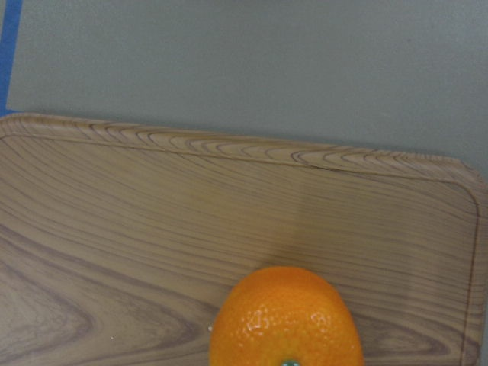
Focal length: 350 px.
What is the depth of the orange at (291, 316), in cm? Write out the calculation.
True span ≈ 6.2 cm
Edge pixels: (216, 316), (351, 316)
Span in the image = 351 - 216 = 135 px
Depth = focal length * true span / span in the image = 350 * 6.2 / 135 = 16.1 cm
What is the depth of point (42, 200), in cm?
20.0
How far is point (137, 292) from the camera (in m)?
0.199
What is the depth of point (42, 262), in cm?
20.1
